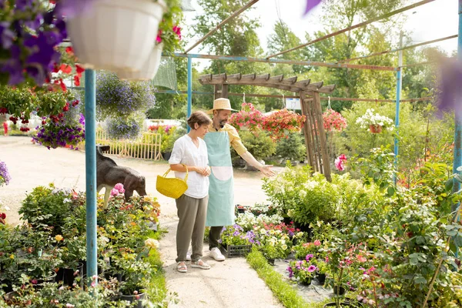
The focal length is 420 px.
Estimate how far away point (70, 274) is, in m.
2.92
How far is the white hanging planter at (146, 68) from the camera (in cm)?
114.6
